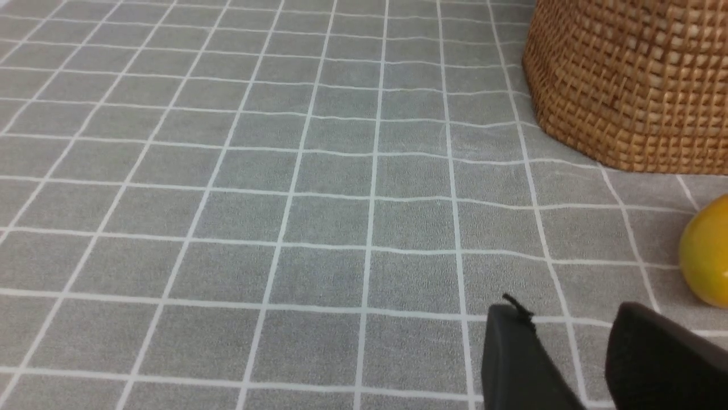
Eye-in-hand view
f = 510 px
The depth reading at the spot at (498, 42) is forty-four centimetres.
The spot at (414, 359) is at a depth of twenty-three centimetres.
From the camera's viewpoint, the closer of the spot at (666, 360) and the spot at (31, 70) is the spot at (666, 360).
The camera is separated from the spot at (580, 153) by thirty-four centimetres.
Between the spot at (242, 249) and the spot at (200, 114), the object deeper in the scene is the spot at (200, 114).
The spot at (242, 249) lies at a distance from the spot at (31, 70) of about twenty-five centimetres.
